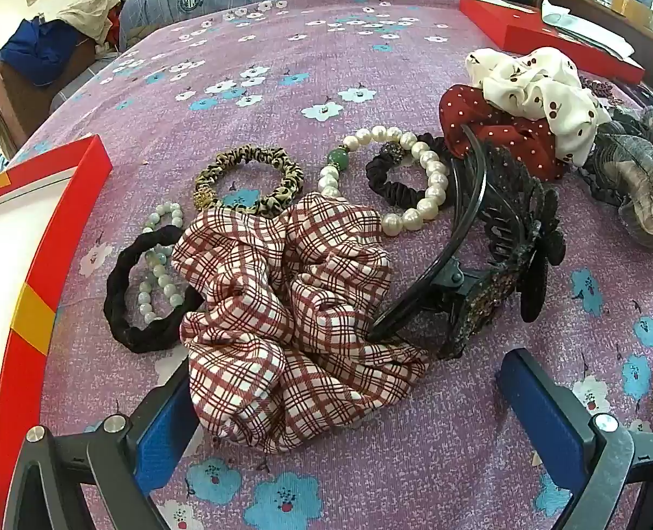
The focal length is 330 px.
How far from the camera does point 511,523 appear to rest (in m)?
0.072

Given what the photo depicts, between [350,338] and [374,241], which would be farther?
[374,241]

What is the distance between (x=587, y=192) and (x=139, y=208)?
0.265 metres

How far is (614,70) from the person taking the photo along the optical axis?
0.249 meters

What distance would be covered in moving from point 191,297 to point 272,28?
404 millimetres

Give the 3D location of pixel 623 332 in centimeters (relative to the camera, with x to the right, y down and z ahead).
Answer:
(13.0, 3.2, 10.2)

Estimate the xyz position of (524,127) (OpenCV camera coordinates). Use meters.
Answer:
(0.095, -0.067, 0.131)

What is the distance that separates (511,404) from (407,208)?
0.098 metres

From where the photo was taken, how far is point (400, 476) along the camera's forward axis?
8.9 cm

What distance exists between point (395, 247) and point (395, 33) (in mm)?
320

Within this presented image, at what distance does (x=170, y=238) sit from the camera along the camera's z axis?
0.441 feet

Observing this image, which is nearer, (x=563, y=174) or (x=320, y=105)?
(x=563, y=174)

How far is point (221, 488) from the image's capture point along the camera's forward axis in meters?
0.090

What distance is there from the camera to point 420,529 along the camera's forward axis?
0.077 metres

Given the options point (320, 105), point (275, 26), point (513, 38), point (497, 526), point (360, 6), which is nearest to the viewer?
point (497, 526)

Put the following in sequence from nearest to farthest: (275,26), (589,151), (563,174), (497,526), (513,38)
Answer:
(497,526)
(589,151)
(563,174)
(513,38)
(275,26)

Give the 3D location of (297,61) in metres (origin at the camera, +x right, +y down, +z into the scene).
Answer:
(-0.032, -0.191, 0.273)

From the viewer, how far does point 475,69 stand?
0.145 m

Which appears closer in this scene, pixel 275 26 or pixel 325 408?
pixel 325 408

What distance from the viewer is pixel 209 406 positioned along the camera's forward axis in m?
0.081

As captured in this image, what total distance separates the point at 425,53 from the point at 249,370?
32.3 cm

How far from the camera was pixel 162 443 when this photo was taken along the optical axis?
7.2cm

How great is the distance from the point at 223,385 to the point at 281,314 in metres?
0.027
